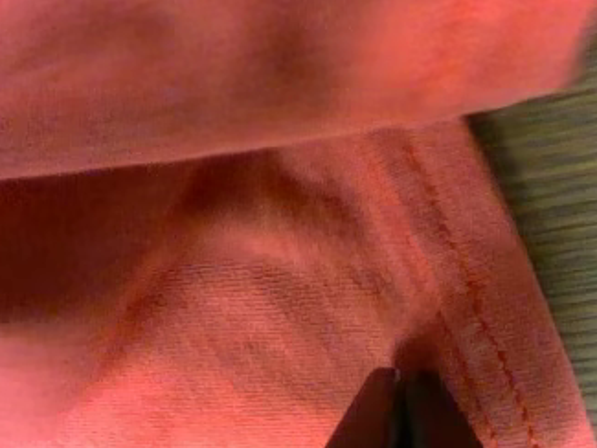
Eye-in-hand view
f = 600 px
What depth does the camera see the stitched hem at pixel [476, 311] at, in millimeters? ~87 millimeters
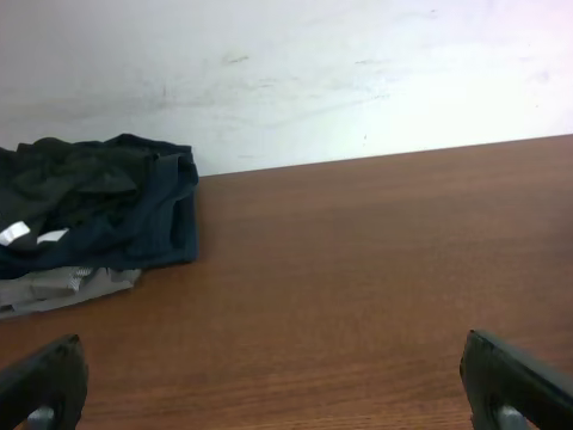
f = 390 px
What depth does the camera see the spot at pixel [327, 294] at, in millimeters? ~362 millimeters
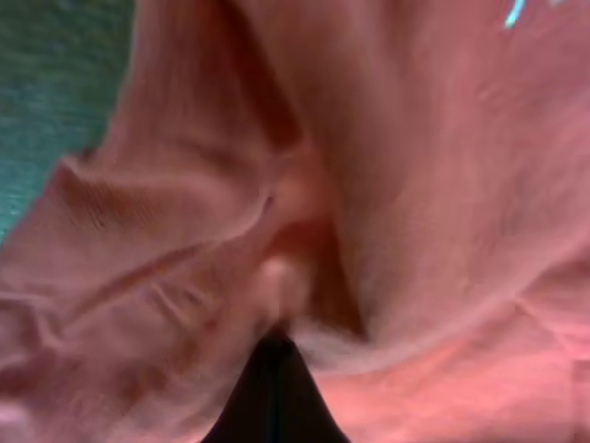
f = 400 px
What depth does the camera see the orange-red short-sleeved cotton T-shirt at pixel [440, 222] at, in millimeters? ~92 millimeters
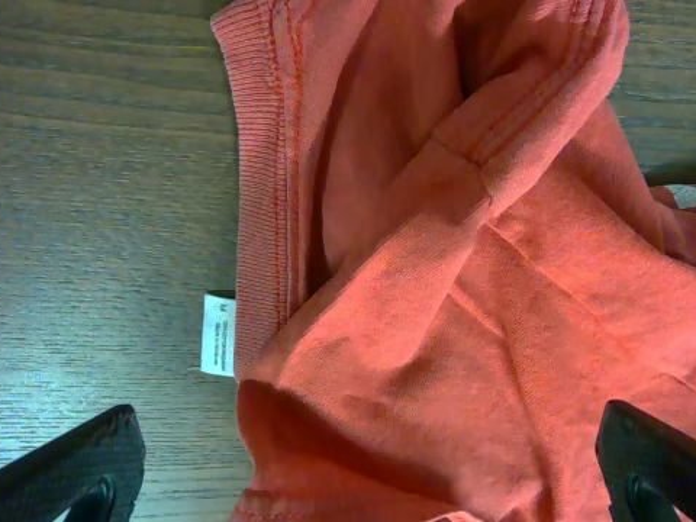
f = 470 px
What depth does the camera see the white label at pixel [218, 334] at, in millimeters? ~177 millimeters
